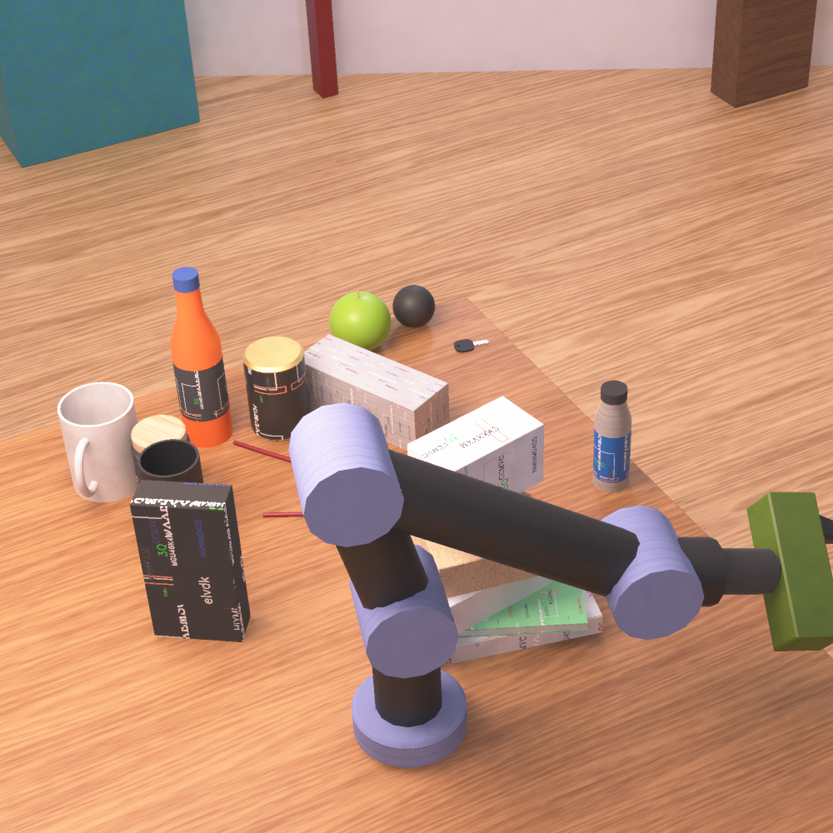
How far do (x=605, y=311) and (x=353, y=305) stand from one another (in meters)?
1.413

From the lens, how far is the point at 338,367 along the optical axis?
203.1cm

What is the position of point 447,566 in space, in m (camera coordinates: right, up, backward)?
(0.031, -0.150, -1.654)

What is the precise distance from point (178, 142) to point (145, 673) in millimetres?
2627

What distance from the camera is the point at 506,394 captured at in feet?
6.844

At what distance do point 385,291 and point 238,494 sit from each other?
165.2 centimetres

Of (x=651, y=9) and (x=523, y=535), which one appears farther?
(x=651, y=9)

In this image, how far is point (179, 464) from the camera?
6.161 feet

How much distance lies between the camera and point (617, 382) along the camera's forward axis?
186.7 centimetres

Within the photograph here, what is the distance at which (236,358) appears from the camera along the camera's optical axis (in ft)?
11.088

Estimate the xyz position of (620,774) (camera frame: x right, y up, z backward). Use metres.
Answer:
(0.195, -0.342, -1.587)

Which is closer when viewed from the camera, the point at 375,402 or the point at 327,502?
the point at 327,502

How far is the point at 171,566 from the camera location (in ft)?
5.574

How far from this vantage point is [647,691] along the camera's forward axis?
1.671 m

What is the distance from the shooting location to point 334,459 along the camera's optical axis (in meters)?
1.394

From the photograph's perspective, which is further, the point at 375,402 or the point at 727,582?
the point at 375,402

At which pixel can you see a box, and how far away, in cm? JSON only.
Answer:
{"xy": [192, 560], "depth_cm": 168.9}

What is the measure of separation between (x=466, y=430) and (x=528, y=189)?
2311 mm
